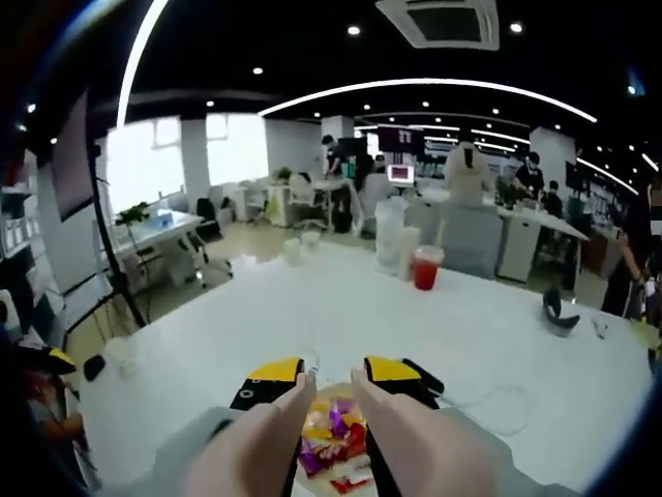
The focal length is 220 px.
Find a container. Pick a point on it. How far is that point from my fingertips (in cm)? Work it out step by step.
Where the fingertips would meet: pixel (353, 346), depth ~ 12.8 cm
Container: pixel (428, 258), depth ~ 61.2 cm
Ahead = object depth - fingertip depth = 61.2 - 12.8 = 48.4 cm
Right of the fingertips ~ 26.8 cm
Down from the fingertips ~ -5.1 cm
Total distance = sqrt(ahead**2 + right**2 + down**2) = sqrt(48.4**2 + 26.8**2 + (-5.1)**2) = 55.6 cm
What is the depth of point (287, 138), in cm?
534.0
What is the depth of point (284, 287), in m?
0.698
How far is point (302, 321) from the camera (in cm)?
54.7
